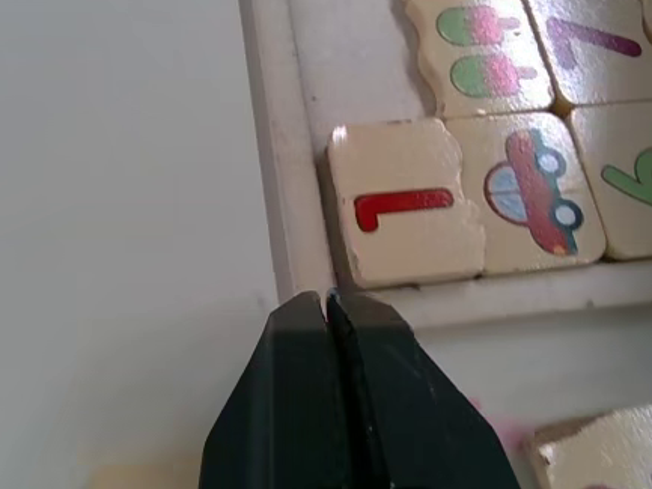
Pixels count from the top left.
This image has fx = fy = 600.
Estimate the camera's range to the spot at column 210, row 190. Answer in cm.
roughly 12.2 centimeters
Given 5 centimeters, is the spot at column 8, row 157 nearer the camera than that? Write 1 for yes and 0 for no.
0
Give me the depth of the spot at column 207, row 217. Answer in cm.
roughly 12.0 centimeters
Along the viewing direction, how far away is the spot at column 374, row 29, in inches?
roughly 5.5 inches
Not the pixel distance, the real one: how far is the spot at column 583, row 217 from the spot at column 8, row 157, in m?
roughly 0.122 meters
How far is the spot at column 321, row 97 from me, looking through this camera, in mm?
roughly 133 millimeters
